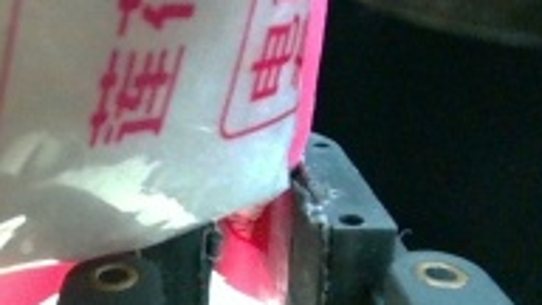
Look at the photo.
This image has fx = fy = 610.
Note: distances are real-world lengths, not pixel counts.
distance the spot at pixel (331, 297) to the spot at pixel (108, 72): 42 mm
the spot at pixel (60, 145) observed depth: 62 mm
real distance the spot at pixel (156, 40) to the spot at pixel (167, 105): 8 mm
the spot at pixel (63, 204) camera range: 67 mm
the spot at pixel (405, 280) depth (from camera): 75 mm
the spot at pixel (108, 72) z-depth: 60 mm
